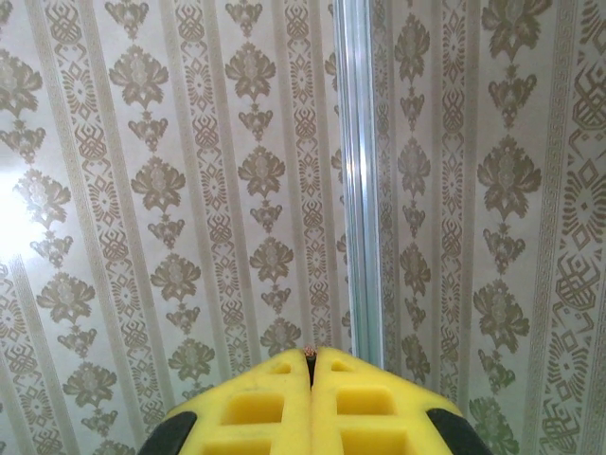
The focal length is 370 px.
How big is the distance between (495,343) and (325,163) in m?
0.33

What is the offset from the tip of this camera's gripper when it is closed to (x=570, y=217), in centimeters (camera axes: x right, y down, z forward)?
(19.8, -4.3, 18.3)

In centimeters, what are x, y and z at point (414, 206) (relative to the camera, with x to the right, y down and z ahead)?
(13.7, -2.7, 46.6)

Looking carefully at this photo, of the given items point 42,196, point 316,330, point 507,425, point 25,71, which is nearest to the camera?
point 507,425

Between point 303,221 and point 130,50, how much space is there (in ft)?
1.05

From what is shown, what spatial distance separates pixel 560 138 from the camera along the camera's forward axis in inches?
10.79

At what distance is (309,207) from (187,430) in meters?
0.51

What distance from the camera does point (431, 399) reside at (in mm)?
67

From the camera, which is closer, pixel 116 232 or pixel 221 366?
pixel 116 232

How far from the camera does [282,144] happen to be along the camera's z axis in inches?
21.01

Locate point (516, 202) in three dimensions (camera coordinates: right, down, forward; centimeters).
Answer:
(18.4, -2.2, 32.0)

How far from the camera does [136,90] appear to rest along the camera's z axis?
1.511 ft

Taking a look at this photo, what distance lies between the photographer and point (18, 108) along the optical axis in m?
0.43

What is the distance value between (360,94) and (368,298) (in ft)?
1.04

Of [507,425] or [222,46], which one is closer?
[507,425]

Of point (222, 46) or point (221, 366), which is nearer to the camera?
point (222, 46)

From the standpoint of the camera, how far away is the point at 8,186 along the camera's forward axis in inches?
17.34

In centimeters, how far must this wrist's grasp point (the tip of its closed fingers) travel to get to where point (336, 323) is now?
55.4

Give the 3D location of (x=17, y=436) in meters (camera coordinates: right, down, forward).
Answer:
(-0.398, 0.289, 0.506)

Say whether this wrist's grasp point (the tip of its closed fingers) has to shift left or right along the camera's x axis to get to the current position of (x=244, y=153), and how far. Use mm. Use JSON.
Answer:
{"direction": "left", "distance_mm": 87}

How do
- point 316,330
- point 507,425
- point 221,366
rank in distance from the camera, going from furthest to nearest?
point 316,330, point 221,366, point 507,425

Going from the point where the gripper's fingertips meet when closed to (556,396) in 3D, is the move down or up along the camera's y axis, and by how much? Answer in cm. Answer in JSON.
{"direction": "down", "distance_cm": 10.9}

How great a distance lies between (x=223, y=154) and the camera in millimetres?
511

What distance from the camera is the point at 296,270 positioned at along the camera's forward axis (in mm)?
585

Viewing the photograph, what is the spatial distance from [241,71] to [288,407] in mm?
498

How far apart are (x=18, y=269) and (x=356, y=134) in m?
0.48

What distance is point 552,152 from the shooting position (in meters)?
0.28
